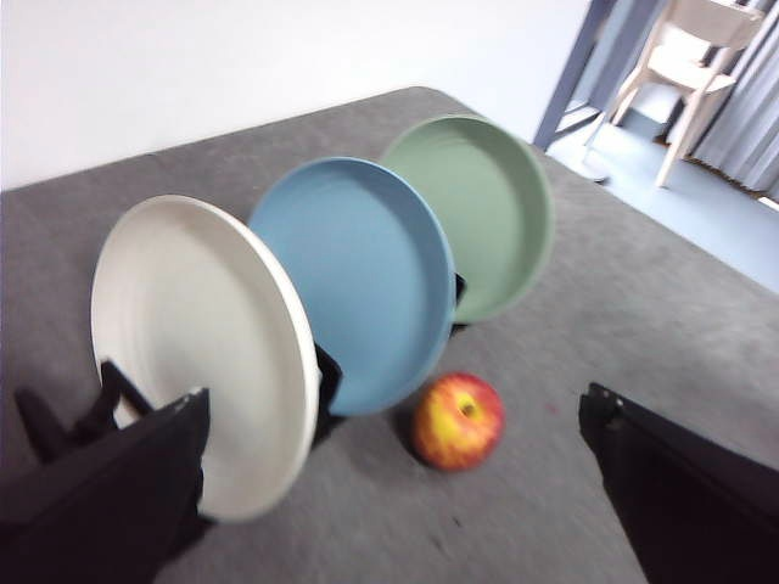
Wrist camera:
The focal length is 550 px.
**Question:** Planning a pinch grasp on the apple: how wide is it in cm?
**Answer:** 6.8 cm

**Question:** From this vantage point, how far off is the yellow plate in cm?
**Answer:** 38.3 cm

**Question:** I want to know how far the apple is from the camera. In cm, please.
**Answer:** 42.9 cm

